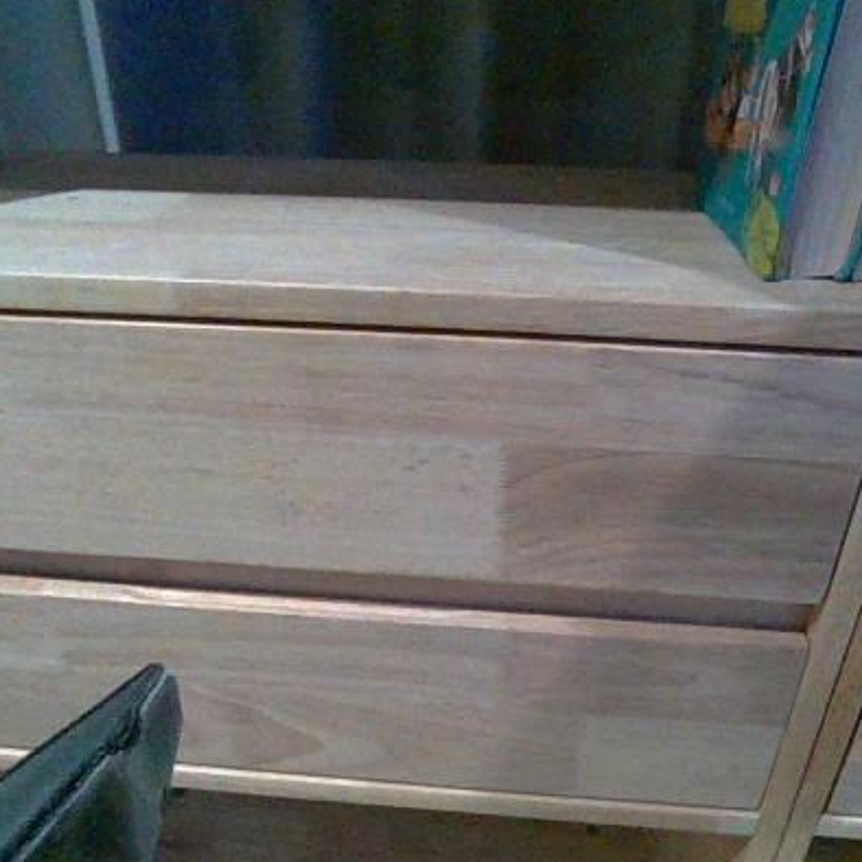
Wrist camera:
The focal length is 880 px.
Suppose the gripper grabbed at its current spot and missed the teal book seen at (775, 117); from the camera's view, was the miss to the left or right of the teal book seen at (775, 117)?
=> Left
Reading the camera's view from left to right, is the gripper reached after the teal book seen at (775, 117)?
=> No
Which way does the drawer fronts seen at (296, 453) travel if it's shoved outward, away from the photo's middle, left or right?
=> Left
